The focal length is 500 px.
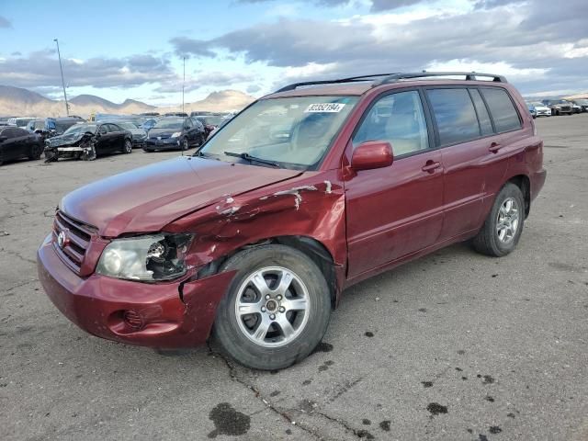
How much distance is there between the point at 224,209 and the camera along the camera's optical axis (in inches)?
107

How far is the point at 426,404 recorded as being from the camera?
265cm

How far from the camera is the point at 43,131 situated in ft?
94.5

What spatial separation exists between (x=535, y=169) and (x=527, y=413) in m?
3.30

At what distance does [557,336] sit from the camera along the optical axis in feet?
10.9

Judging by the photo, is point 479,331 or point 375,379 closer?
point 375,379

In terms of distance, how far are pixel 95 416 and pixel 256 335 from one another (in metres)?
0.96

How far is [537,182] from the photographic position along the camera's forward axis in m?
5.25

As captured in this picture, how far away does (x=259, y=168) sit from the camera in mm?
3344

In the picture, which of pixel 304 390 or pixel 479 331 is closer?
pixel 304 390

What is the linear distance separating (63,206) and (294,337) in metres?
1.78

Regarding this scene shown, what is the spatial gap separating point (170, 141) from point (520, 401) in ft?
64.1

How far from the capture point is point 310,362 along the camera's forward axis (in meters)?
3.11

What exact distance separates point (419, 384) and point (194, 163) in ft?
7.36

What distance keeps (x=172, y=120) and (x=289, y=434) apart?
21089mm

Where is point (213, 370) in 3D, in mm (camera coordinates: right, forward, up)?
(-495, 3057, -926)

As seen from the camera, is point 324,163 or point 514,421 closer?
point 514,421

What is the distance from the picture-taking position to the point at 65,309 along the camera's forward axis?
285 centimetres

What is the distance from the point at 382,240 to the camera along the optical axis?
3.55 metres

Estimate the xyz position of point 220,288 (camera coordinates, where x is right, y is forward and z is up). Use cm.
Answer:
(-41, 273, -37)

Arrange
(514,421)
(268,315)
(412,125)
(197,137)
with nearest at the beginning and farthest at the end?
(514,421) → (268,315) → (412,125) → (197,137)

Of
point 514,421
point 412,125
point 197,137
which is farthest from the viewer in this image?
point 197,137

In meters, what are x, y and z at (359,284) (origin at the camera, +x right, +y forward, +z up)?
(0.58, 4.38, -0.56)
